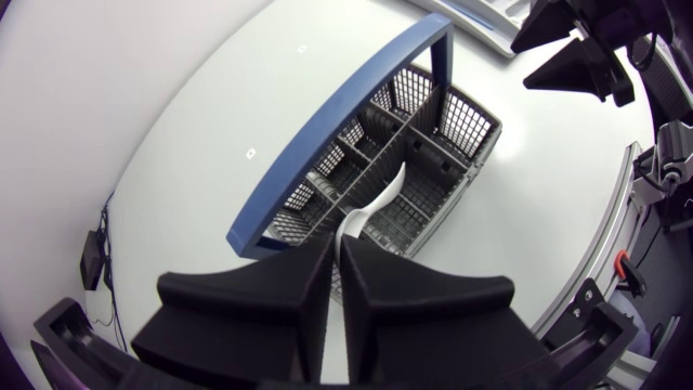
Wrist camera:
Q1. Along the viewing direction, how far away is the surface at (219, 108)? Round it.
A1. It's 47 cm away.

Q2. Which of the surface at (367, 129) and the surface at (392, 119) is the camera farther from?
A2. That's the surface at (367, 129).

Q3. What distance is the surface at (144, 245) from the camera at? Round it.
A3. About 45 cm.

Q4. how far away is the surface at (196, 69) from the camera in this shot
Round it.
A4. It's roughly 56 cm from the lens.

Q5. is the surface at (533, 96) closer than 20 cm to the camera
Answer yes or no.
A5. No.

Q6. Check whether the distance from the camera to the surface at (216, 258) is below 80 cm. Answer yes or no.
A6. Yes.

